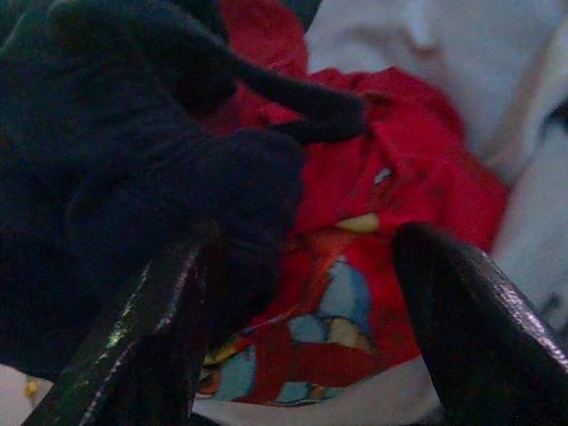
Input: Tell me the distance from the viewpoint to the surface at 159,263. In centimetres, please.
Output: 7.3 centimeters
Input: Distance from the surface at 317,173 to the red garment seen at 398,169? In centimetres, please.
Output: 2.7 centimeters
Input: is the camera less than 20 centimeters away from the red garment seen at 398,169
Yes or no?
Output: yes
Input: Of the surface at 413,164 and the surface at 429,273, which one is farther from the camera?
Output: the surface at 413,164
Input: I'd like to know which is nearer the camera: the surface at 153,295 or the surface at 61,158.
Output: the surface at 153,295
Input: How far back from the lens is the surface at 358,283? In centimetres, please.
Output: 10.4 centimeters
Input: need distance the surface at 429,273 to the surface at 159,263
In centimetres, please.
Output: 5.9 centimeters
